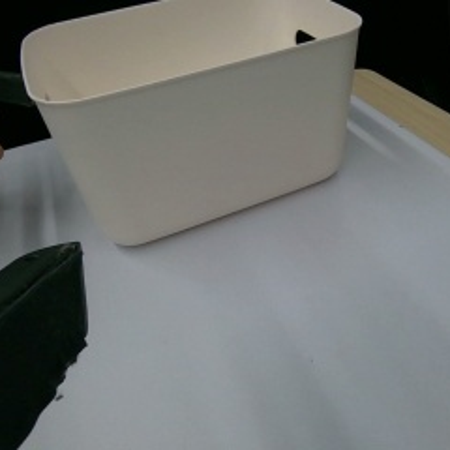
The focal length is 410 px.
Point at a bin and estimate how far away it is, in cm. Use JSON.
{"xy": [194, 113], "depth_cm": 29.4}
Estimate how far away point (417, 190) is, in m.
0.39
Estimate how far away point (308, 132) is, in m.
0.35
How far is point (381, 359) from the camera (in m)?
0.27
